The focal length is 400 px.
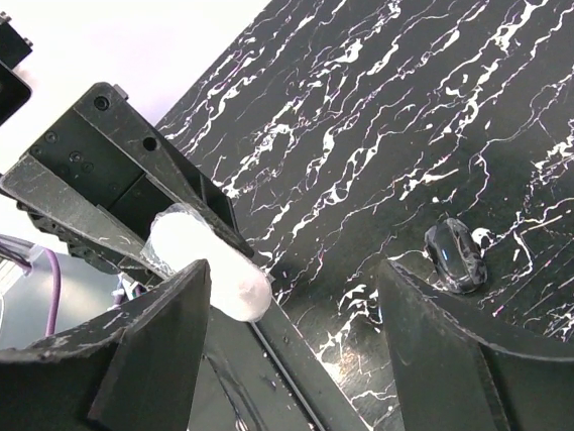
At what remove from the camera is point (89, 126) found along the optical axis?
0.708 ft

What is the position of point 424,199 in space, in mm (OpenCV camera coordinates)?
(141, -17, 402)

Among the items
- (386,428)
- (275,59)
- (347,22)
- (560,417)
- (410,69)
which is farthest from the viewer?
(275,59)

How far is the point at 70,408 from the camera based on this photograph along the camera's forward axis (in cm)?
5.9

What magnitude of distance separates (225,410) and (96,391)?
0.39m

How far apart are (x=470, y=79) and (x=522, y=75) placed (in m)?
0.05

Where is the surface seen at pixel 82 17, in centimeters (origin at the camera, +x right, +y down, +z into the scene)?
(-30.4, -29.3, 58.7)

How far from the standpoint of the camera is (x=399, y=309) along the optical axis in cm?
11.6

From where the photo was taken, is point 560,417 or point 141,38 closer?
point 560,417

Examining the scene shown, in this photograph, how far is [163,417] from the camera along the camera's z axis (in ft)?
0.32

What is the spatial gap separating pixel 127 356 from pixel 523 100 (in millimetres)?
438

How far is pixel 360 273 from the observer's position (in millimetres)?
405

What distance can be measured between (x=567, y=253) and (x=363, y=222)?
0.19 meters

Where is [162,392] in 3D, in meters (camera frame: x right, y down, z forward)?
(-0.031, 0.044, 0.098)

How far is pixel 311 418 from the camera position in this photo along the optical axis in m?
0.38

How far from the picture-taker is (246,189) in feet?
1.75

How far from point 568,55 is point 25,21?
0.68 meters

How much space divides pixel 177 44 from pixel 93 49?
132 millimetres

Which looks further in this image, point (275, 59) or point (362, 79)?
point (275, 59)

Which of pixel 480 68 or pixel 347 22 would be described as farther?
pixel 347 22

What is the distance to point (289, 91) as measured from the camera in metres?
0.57

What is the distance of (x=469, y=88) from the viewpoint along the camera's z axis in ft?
1.40

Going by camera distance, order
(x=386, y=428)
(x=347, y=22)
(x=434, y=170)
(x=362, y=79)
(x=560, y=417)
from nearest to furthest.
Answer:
(x=560, y=417) < (x=386, y=428) < (x=434, y=170) < (x=362, y=79) < (x=347, y=22)
